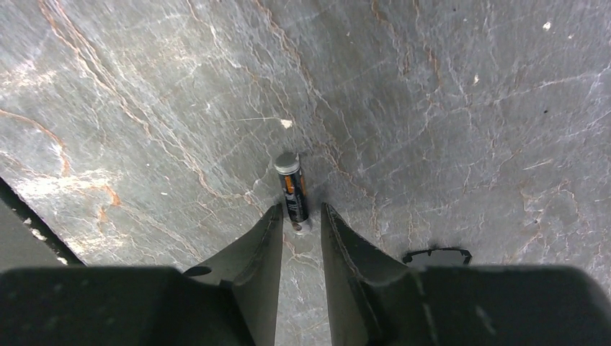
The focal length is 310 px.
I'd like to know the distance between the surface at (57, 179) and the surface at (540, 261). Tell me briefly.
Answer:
26.8 centimeters or so.
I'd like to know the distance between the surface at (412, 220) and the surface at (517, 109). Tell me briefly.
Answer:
7.0 centimeters or so.
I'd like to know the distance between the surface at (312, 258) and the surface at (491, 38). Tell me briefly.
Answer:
13.3 centimeters or so.
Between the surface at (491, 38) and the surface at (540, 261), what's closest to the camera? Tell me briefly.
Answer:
It looks like the surface at (491, 38) is nearer.
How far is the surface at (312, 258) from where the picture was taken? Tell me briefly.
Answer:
I'd estimate 17.8 centimeters.
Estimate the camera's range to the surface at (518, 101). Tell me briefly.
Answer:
Somewhere near 12.3 centimeters.
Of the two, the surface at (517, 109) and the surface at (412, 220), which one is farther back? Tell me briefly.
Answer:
That would be the surface at (412, 220).
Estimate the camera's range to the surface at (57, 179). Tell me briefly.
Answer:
The surface at (57, 179) sits about 13.4 centimeters away.
